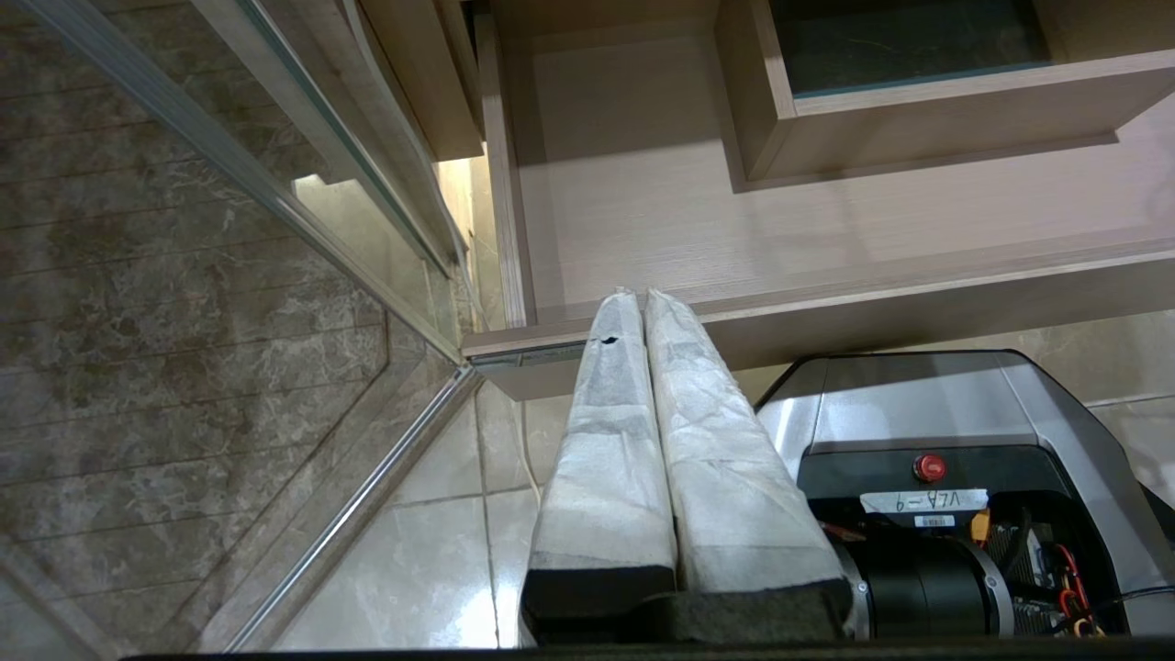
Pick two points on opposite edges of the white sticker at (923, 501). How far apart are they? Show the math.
Actual span ~ 12.1 cm
Endpoints: (862, 504), (987, 499)
Apparent span = sqrt((987 - 862)**2 + (504 - 499)**2) = 125 px
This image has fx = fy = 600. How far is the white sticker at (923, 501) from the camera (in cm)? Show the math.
Depth = focal length * actual span / apparent span = 600 * 12.1 / 125 = 58.1 cm
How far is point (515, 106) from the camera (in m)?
0.65
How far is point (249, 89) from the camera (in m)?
0.33
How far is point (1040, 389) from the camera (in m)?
0.59
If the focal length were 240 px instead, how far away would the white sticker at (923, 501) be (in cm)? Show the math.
Depth = focal length * actual span / apparent span = 240 * 12.1 / 125 = 23.2 cm
